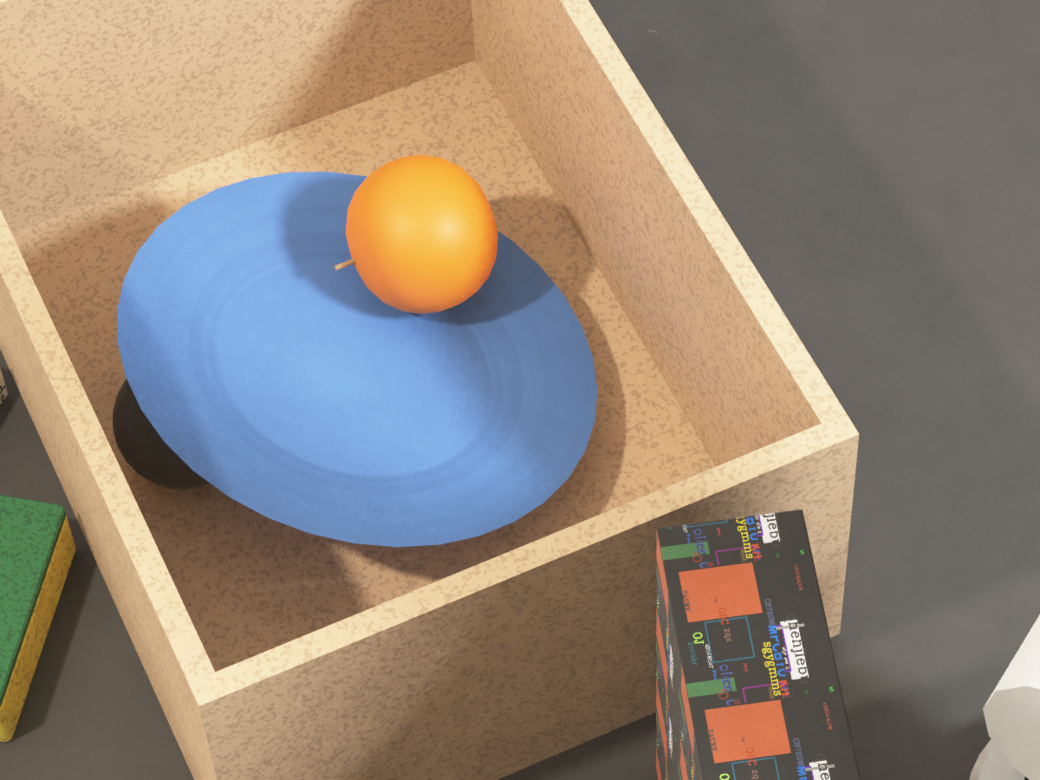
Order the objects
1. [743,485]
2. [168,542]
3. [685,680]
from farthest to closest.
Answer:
[168,542], [743,485], [685,680]

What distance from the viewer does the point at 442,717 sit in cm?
140.3

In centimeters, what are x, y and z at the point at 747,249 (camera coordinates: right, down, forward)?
(11.5, -7.1, 163.4)

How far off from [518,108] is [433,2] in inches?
2.73

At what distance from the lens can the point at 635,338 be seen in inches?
63.08

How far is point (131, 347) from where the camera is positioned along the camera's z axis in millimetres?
1503

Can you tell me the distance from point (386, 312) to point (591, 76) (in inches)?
6.32

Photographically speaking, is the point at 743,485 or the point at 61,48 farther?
the point at 61,48

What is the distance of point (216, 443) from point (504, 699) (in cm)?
18.5

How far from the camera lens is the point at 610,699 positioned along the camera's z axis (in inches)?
57.45

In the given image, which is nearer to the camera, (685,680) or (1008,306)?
(685,680)

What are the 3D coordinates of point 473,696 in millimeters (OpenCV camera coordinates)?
(-20, 132, 1400)

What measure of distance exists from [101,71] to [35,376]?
19.1cm

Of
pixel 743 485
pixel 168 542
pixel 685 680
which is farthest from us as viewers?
pixel 168 542

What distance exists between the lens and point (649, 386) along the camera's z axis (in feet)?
5.204

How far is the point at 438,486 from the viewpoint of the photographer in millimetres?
1503

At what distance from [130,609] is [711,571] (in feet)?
0.995

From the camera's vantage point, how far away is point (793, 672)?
4.136 feet

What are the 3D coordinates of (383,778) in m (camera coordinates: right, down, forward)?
(-0.060, 0.171, 1.423)

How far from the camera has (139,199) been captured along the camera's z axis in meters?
1.661

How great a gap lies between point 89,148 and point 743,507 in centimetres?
43.6

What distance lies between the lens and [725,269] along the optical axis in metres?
1.419
